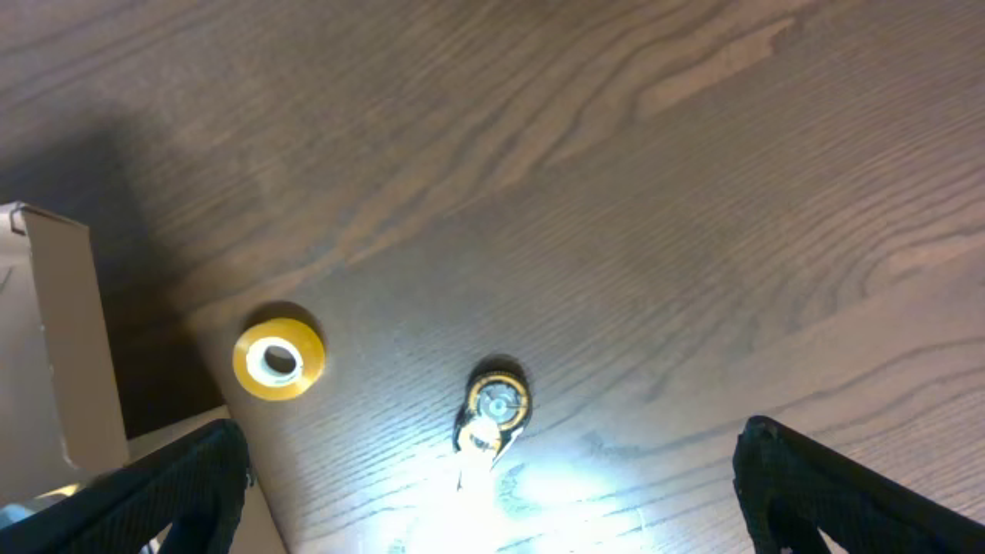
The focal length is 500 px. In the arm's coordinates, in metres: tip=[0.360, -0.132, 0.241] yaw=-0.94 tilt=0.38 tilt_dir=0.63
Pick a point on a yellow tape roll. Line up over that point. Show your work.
Yellow tape roll: pixel (268, 383)
Going straight down, the gripper lands at: (488, 309)
Error right in the image ≈ -0.148 m
Error up in the image ≈ -0.050 m
Image right, in the arm's axes = (cos(yaw), sin(yaw)) = (cos(-0.94), sin(-0.94)) = (0.590, -0.808)
Image up, in the arm's axes = (-sin(yaw), cos(yaw)) = (0.808, 0.590)
Move = error right × image right + error up × image up = -0.148 × (0.590, -0.808) + (-0.050) × (0.808, 0.590) = (-0.128, 0.090) m
Goal = tip + move = (0.360, -0.132) + (-0.128, 0.090) = (0.232, -0.042) m
Distance to move = √((-0.128)² + 0.090²) = 0.156 m
Lined up before the move (within 0.02 m)? 0.156 ≥ 0.02, so no
